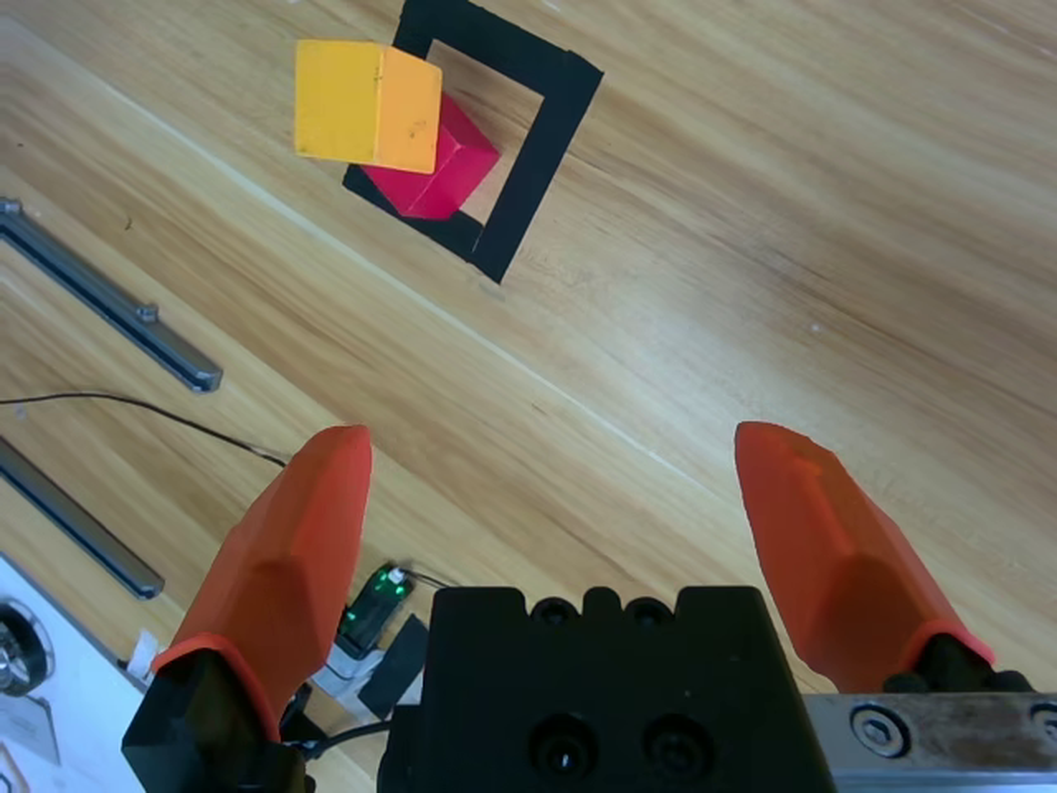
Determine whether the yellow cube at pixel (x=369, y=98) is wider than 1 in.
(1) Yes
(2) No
(1) Yes
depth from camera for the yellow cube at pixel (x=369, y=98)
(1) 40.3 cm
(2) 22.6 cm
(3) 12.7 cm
(2) 22.6 cm
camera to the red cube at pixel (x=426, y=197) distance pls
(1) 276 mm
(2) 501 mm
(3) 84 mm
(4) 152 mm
(1) 276 mm
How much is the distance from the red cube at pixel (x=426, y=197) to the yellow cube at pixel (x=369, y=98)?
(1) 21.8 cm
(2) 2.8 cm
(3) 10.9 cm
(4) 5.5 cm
(4) 5.5 cm
